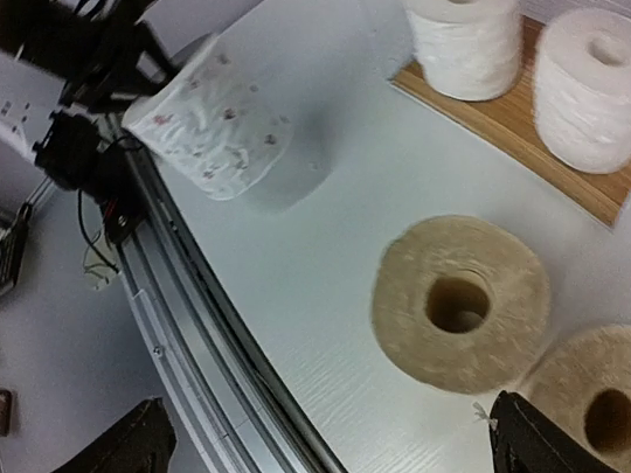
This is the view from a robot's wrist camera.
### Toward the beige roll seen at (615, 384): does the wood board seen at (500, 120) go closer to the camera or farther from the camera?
closer

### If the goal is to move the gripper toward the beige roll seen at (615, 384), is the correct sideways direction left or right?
right

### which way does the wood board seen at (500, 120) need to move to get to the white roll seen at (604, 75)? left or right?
right

